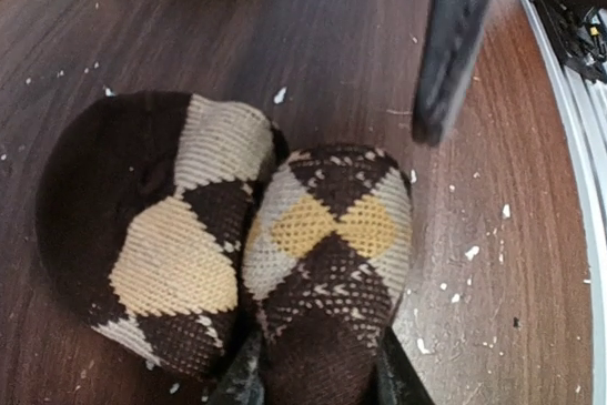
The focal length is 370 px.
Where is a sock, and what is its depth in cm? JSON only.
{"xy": [326, 250], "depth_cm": 7.9}
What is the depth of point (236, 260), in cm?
8.7
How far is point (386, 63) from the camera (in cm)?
17.9
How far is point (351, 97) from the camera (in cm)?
16.2
